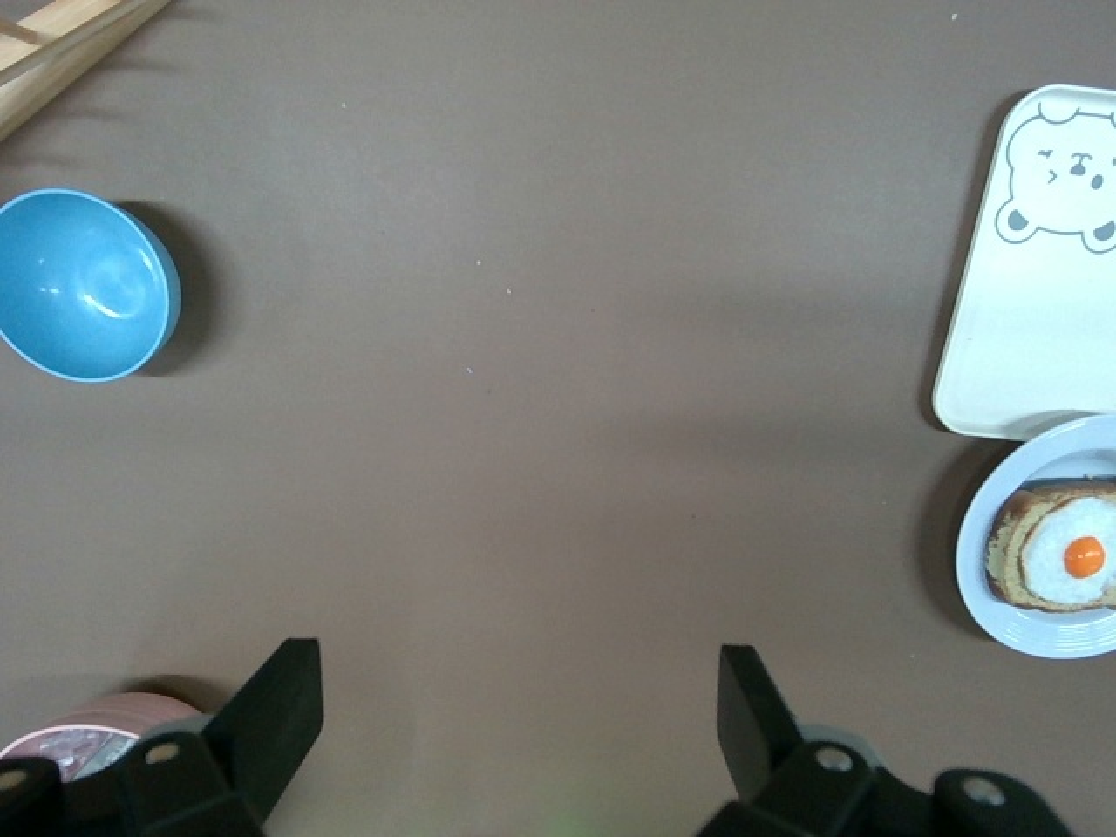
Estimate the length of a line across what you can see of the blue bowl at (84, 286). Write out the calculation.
True size ≈ 13.5 cm
Edges: (90, 196), (90, 382)
Size in the image = 382 - 196 = 186 px
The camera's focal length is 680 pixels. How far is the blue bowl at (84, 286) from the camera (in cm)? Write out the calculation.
Distance = focal length · true size / size in the image = 680 · 13.5 / 186 = 49.4 cm
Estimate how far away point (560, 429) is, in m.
0.56
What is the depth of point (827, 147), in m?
0.51
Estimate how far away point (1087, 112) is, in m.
0.50
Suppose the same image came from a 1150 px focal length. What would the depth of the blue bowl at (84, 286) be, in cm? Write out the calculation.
Distance = focal length · true size / size in the image = 1150 · 13.5 / 186 = 83.5 cm
